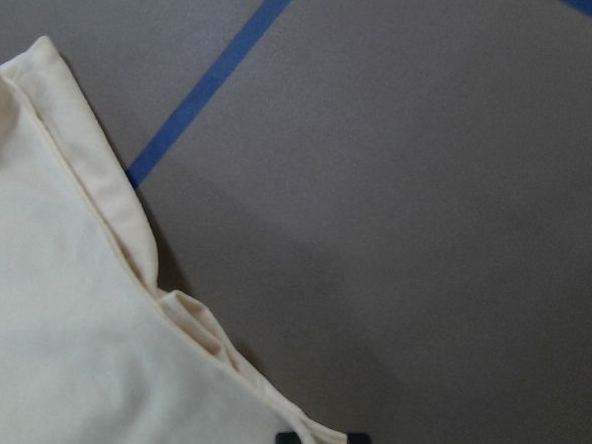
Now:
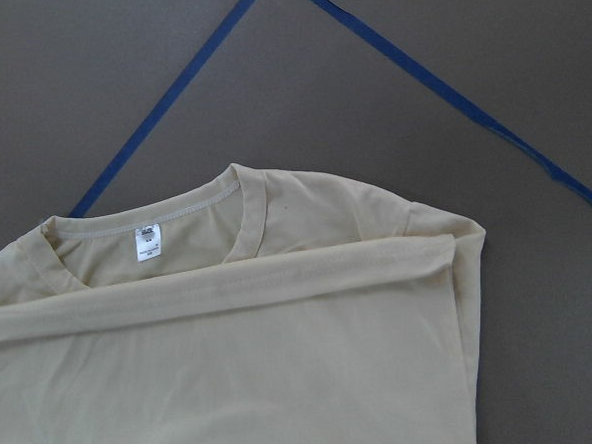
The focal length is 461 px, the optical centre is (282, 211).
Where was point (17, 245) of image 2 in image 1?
out of view
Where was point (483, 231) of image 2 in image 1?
out of view
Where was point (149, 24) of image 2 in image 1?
[156, 1]
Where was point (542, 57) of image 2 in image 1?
out of view
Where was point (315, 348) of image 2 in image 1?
out of view
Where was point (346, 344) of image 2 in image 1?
out of view
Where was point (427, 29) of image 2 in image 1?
out of view
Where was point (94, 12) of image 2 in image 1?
out of view
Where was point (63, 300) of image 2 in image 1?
out of view
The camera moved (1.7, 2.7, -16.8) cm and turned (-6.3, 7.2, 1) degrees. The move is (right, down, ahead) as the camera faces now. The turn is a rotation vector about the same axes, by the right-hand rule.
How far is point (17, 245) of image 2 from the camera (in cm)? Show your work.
In image 1: out of view, so can't triangulate
Depth ≈ 35.4 cm
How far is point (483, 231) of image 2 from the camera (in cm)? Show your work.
In image 1: out of view, so can't triangulate
Depth ≈ 32.1 cm
